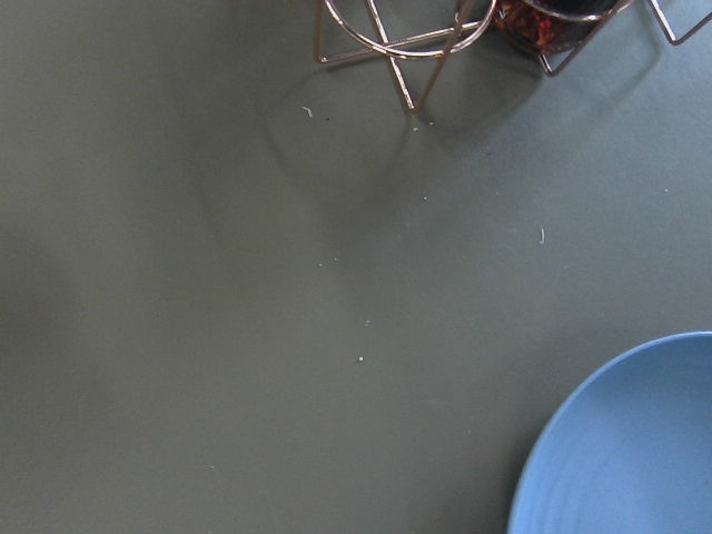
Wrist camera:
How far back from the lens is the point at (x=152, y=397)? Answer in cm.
24.8 cm
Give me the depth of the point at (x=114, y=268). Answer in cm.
25.7 cm
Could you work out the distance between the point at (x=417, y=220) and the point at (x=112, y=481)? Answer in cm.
19.6 cm
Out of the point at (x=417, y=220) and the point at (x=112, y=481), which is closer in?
the point at (x=112, y=481)
